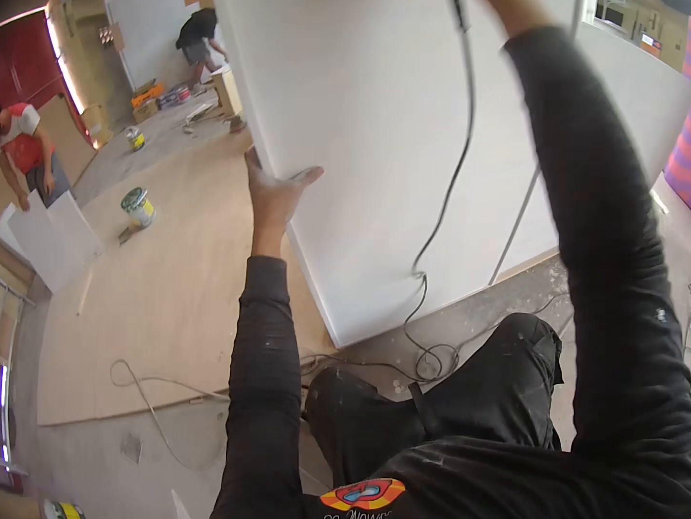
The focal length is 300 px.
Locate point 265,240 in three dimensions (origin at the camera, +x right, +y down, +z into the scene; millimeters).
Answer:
(-109, -26, 393)

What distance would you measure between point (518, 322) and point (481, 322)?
0.355 m

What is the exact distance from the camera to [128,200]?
1.253 metres

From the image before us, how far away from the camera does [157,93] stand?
2410 mm

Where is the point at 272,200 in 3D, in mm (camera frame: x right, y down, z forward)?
(-99, -79, 389)

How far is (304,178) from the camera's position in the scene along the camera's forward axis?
1.364ft

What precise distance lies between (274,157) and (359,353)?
0.709 metres

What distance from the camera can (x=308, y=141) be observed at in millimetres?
371

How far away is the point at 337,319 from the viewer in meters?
0.767

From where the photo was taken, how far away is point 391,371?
877 millimetres

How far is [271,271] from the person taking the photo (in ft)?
1.295

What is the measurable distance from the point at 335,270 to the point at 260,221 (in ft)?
0.804

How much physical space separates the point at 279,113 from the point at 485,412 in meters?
0.600

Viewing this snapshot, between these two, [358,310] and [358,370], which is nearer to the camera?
[358,310]

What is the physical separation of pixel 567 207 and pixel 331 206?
0.358 m

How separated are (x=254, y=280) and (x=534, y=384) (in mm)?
548

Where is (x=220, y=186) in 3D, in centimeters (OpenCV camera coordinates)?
(-65.3, -37.3, 141.4)

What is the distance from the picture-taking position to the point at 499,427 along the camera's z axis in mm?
428

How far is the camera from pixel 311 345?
0.925m
